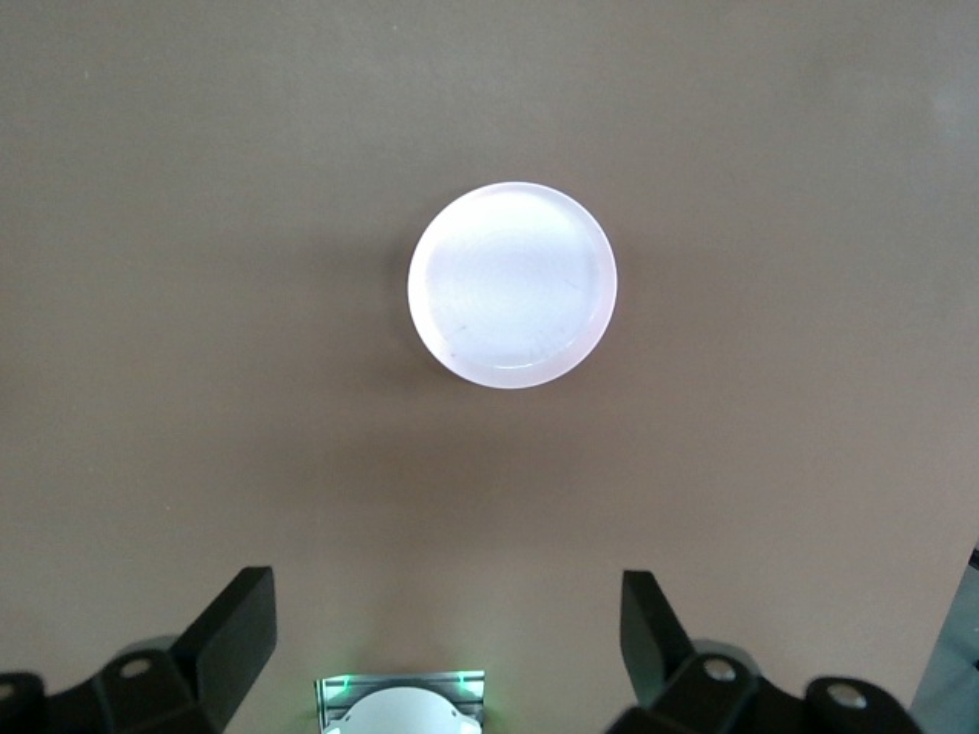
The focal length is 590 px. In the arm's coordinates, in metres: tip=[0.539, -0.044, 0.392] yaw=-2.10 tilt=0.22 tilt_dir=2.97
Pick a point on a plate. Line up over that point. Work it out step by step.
Plate: at (511, 274)
Going straight down, the gripper lands at: (443, 300)
Gap right in the image ≈ 0.061 m
Gap up in the image ≈ 0.022 m
Image right, in the arm's axes = (cos(yaw), sin(yaw)) = (cos(-2.10), sin(-2.10)) = (-0.505, -0.863)
Image up, in the arm's axes = (-sin(yaw), cos(yaw)) = (0.863, -0.505)
Move = gap right × image right + gap up × image up = 0.061 × (-0.505, -0.863) + 0.022 × (0.863, -0.505) = (-0.012, -0.064) m
Goal = tip + move = (0.539, -0.044) + (-0.012, -0.064) = (0.527, -0.108) m
Length of the move = √((-0.012)² + (-0.064)²) = 0.065 m
Lined up already (within 0.02 m)? 0.065 ≥ 0.02, so no
